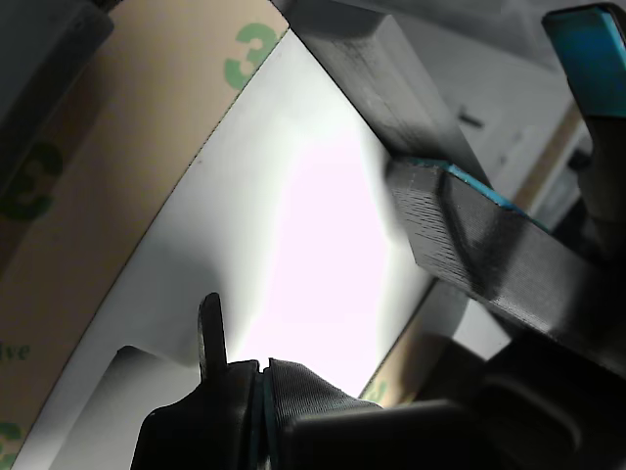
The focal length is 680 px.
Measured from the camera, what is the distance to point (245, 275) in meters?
0.131

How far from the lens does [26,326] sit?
96mm

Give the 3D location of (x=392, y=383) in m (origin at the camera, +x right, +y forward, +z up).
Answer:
(0.020, 0.194, -0.039)

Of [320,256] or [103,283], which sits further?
[320,256]

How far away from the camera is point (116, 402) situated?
0.393 feet

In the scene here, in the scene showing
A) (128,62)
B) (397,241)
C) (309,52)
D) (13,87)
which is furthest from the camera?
(397,241)

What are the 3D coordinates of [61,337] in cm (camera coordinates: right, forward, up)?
(-4.3, 10.2, -1.4)

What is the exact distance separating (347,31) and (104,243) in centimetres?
5.3

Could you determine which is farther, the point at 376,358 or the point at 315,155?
the point at 376,358

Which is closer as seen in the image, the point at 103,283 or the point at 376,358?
the point at 103,283

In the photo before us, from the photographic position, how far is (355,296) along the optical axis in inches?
6.39

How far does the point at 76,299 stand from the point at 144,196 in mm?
20

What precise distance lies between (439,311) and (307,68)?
99 millimetres

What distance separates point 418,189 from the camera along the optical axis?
0.133 meters

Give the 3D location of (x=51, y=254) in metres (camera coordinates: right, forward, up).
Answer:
(-0.041, 0.095, -0.001)

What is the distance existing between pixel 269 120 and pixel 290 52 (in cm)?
1.3

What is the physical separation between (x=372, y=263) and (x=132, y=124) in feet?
0.262

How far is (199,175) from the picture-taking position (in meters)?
0.112

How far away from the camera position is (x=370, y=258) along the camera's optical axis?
0.160 m

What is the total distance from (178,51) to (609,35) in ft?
0.325

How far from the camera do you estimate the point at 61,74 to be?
0.069m

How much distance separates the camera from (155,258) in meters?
0.112

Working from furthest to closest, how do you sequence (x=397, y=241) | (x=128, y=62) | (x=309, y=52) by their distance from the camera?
(x=397, y=241), (x=309, y=52), (x=128, y=62)
